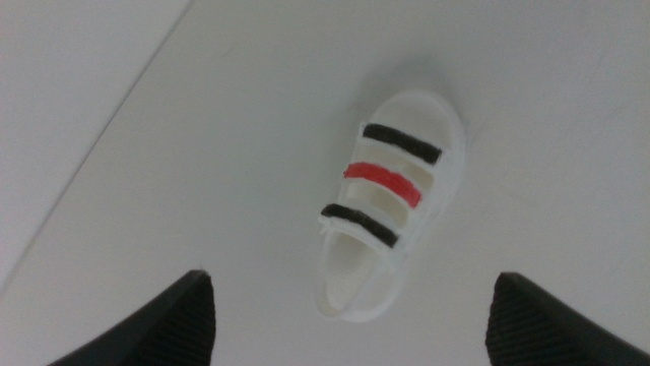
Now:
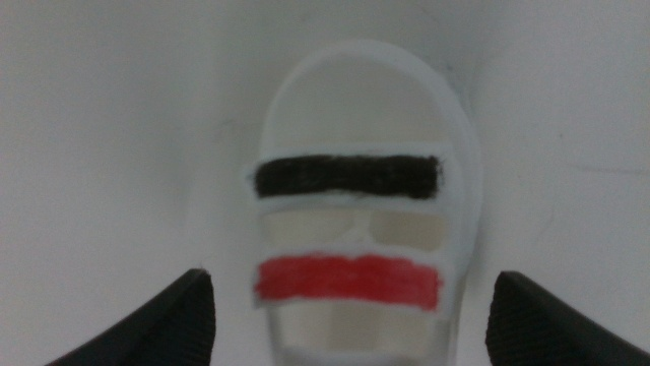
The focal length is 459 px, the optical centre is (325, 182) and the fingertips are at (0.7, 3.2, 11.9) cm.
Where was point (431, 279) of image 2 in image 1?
[417, 195]
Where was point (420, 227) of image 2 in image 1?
[424, 174]
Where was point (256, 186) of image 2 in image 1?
[363, 131]
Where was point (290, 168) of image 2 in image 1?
[382, 129]
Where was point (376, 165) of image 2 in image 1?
[416, 142]
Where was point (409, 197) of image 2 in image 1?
[424, 160]
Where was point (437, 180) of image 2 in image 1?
[437, 158]
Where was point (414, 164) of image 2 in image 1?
[432, 149]
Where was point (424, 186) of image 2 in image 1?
[431, 158]
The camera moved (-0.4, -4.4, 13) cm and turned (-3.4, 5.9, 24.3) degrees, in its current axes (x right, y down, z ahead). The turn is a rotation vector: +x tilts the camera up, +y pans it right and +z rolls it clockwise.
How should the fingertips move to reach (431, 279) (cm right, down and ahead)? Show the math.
In image 1: (417, 195)
Lens distortion: small
With the camera's turn undone = (417, 195) rotated by (3.4, -5.9, -24.3) degrees = (362, 140)
Parallax in y = 140 − 279 = -139 px
Pixels from centre = 140 − 182 = -42 px
Depth = (focal length × move down − pixels from centre × move ahead) / parallax = (459 × (-4.4) − (-42) × 13) / (-139) = (-2019.6 − (-546)) / (-139) = -1473.6 / (-139) = 10.6 cm
Right of the camera = (x − centre x) × depth / focal length = (431 − 325) × 10.6 / 459 = 2.4 cm
Down from the camera = (y − centre y) × depth / focal length = (279 − 182) × 10.6 / 459 = 2.2 cm
From the fingertips = (right, down, depth) − fingertips = (2.4, 2.2, 10.6) − (0.7, 3.2, 11.9) = (1.7, -1.0, -1.3) cm
Between the fingers? maybe
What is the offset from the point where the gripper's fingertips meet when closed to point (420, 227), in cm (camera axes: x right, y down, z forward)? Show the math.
In image 1: (424, 174)
Lens distortion: small
With the camera's turn undone = (424, 174) rotated by (3.4, -5.9, -24.3) degrees = (360, 118)
Parallax in y = 118 − 227 = -109 px
Pixels from centre = 118 − 182 = -64 px
Depth = (focal length × move down − pixels from centre × move ahead) / parallax = (459 × (-4.4) − (-64) × 13) / (-109) = (-2019.6 − (-832)) / (-109) = -1187.6 / (-109) = 10.9 cm
Right of the camera = (x − centre x) × depth / focal length = (420 − 325) × 10.9 / 459 = 2.3 cm
Down from the camera = (y − centre y) × depth / focal length = (227 − 182) × 10.9 / 459 = 1.1 cm
From the fingertips = (right, down, depth) − fingertips = (2.3, 1.1, 10.9) − (0.7, 3.2, 11.9) = (1.6, -2.1, -1.0) cm
Between the fingers? no
